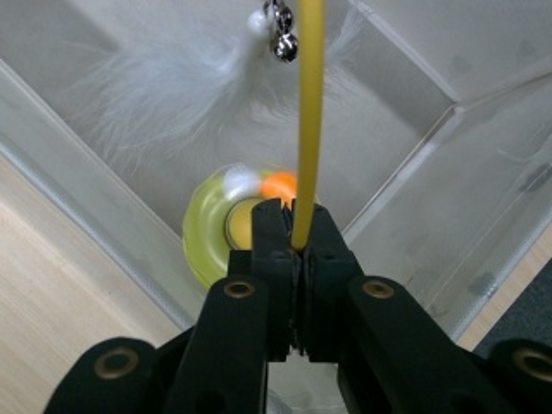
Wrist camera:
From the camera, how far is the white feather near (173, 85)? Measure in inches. approximately 13.2 in
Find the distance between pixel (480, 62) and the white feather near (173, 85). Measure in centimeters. approximately 25.9 cm
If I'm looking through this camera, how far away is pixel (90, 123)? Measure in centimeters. approximately 32.7 cm
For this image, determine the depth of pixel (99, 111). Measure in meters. approximately 0.328 m
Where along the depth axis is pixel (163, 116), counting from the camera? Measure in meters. approximately 0.334 m
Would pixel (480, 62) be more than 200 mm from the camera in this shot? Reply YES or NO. YES
